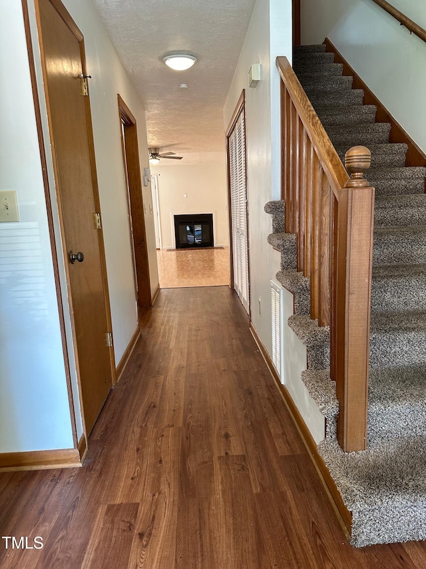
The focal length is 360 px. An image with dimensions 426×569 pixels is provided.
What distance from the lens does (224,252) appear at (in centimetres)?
926

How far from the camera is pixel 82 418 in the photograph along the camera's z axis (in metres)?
1.74

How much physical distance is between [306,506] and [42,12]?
7.30ft

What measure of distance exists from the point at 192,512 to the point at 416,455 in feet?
2.81

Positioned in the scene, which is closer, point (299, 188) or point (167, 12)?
point (299, 188)

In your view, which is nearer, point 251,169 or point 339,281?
point 339,281

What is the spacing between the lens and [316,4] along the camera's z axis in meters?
4.14

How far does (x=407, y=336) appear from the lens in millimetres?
1596

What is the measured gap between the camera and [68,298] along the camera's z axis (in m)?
1.63

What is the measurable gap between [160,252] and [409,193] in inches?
320

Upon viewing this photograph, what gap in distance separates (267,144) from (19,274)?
161 centimetres

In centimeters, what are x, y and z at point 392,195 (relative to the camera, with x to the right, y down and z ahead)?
(120, -59, 241)

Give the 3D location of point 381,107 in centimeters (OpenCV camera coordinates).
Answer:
(137, -143, 292)

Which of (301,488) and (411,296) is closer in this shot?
(301,488)

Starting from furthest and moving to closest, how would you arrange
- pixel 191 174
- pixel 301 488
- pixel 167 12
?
pixel 191 174, pixel 167 12, pixel 301 488

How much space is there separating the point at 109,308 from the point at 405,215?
1969 millimetres

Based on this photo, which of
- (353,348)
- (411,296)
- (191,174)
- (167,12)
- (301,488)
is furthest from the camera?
(191,174)

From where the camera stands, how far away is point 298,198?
183 cm

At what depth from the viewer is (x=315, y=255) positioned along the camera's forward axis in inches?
61.7

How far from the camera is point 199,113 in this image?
16.7 feet

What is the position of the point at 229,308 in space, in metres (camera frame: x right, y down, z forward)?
(0.20, 0.27, 4.18)

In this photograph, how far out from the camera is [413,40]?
2.43 m

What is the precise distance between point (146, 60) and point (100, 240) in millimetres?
1970
